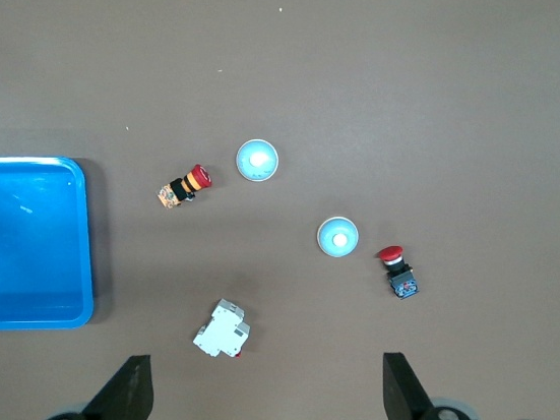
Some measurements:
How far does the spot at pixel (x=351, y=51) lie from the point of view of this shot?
It's roughly 596 millimetres from the lens.
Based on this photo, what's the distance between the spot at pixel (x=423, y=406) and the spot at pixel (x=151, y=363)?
My estimate is 628 millimetres.
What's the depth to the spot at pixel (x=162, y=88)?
Around 606 millimetres.
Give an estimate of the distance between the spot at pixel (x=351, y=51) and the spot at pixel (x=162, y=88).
293 millimetres
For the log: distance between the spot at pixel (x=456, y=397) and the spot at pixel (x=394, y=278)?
Estimated: 252 millimetres.
